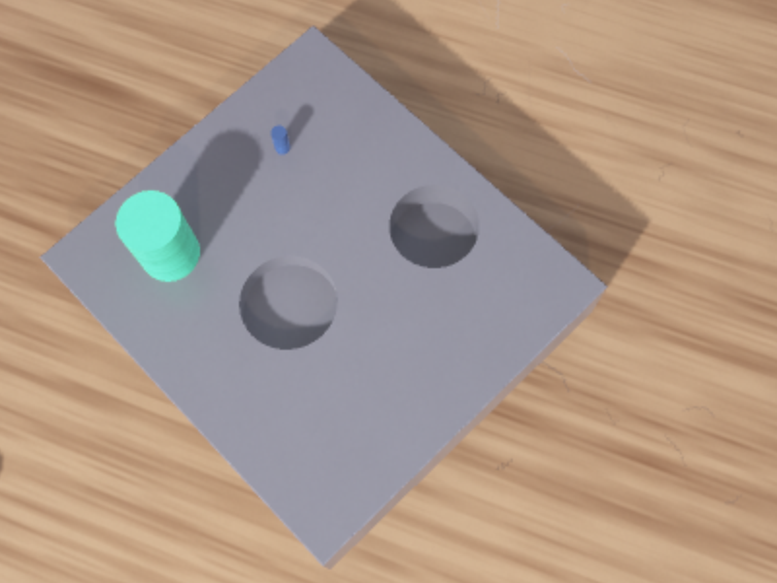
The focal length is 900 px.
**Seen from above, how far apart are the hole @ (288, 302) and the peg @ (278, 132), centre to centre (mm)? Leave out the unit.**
52

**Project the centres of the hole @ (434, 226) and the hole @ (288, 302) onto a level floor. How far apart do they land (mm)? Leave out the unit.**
51

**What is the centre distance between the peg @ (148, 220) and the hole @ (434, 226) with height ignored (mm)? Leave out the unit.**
82

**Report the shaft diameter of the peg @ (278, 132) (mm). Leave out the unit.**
5

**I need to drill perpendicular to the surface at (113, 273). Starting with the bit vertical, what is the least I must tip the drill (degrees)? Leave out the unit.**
0

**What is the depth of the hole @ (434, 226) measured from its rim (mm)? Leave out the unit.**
13

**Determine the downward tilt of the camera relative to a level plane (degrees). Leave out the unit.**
71

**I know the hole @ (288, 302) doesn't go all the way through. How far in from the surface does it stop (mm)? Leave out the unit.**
8

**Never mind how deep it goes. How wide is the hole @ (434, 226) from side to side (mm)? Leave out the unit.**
28

